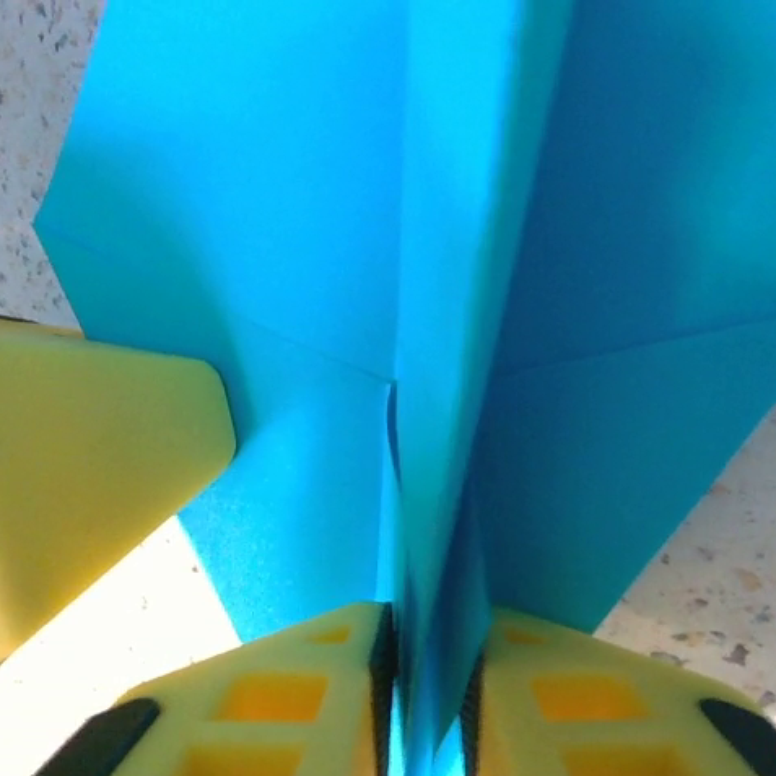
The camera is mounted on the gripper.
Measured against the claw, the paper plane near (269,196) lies left.
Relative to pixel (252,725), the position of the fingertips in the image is higher.
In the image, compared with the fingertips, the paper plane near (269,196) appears higher.
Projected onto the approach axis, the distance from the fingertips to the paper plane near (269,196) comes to 23 mm.
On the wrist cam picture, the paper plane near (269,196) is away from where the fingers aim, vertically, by 58 mm up.
